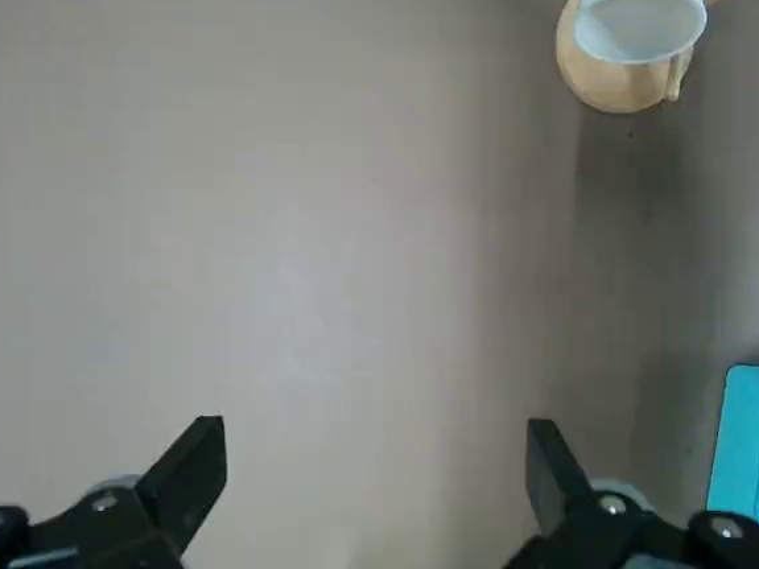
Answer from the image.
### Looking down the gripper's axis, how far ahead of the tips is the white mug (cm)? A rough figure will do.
around 24 cm

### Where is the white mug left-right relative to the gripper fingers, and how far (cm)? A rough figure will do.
right: 18 cm

